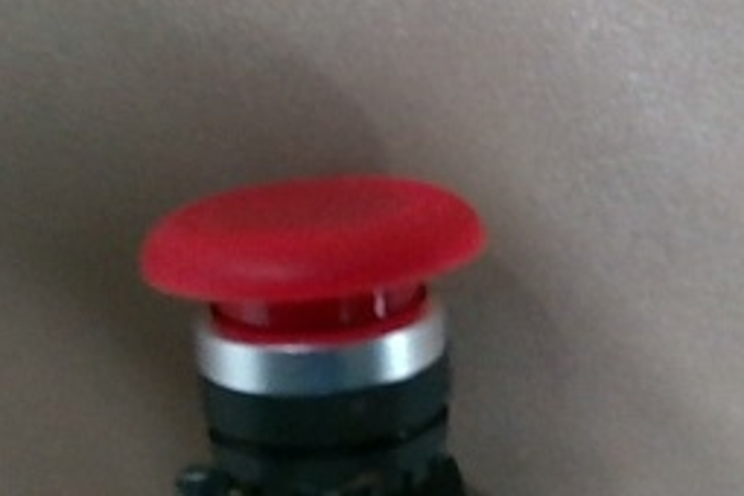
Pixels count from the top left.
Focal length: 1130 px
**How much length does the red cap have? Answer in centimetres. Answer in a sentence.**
The physical length of the red cap comes to roughly 3.7 cm.

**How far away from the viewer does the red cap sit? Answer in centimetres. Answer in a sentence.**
The z-distance from the camera to the red cap is 11.9 cm.

